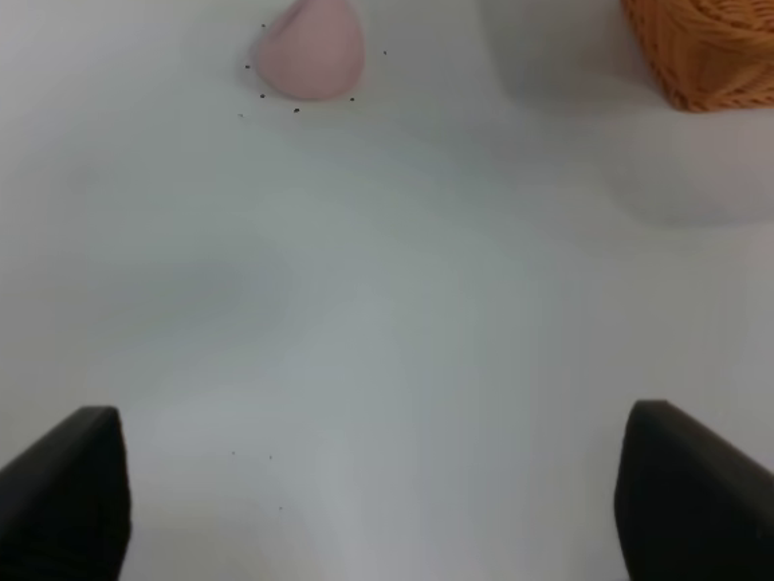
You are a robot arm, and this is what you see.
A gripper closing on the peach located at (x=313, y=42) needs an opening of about 6.5 centimetres.
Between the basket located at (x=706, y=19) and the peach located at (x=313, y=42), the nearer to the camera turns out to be the basket.
